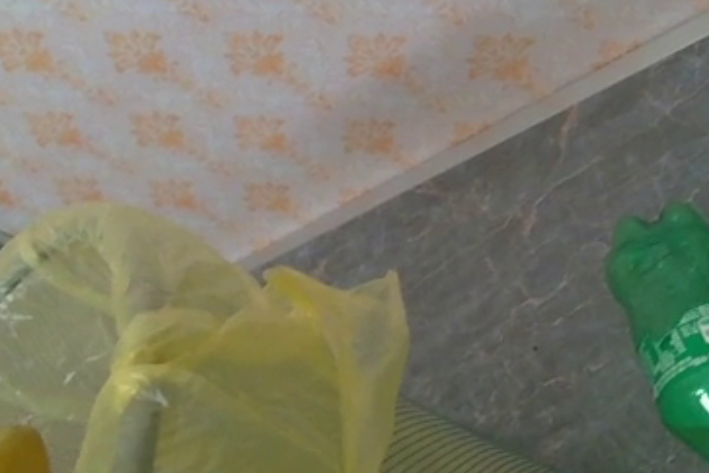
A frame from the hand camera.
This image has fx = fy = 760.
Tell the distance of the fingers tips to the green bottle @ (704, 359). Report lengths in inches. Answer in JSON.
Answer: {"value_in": 10.6}
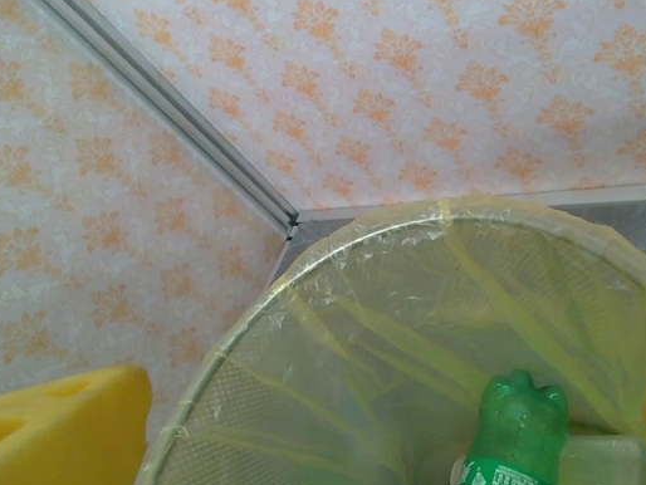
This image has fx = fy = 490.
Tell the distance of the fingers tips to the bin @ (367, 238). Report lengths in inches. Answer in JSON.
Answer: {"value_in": 6.8}
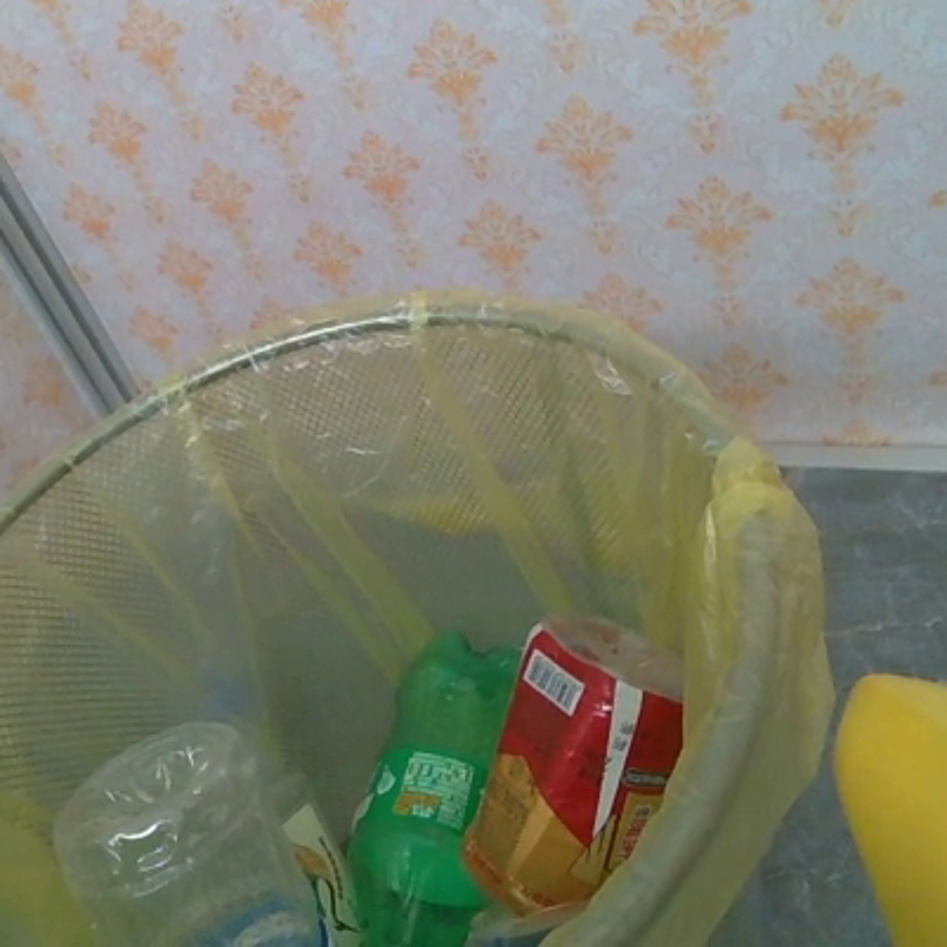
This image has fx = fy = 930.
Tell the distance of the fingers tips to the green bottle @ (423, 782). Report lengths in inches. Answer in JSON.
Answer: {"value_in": 11.7}
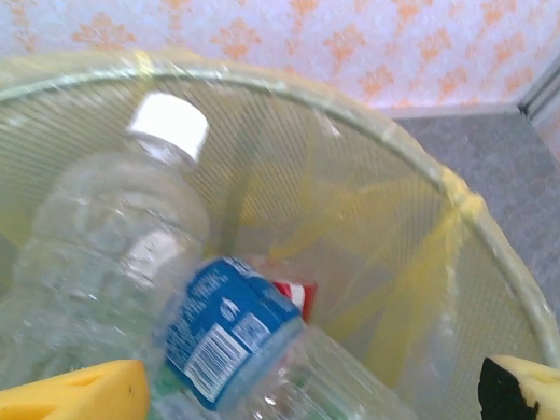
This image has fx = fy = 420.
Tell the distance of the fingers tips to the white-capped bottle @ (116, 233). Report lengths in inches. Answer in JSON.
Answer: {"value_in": 3.7}
